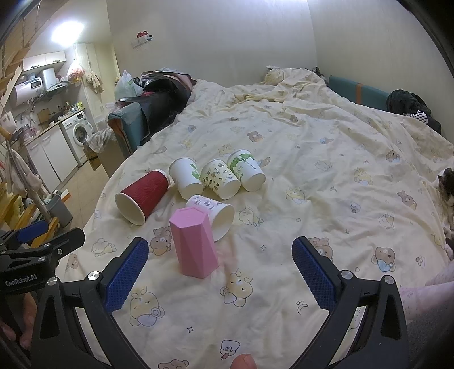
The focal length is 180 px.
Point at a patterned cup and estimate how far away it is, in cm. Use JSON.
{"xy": [218, 177], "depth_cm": 36.1}
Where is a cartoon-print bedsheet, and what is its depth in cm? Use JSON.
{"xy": [350, 172], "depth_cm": 36.1}
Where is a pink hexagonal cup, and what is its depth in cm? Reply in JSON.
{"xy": [189, 223], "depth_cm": 21.7}
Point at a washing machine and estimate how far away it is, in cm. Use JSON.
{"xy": [76, 128], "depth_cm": 192.5}
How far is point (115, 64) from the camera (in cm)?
250.4
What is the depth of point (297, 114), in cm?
72.6
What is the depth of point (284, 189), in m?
0.374
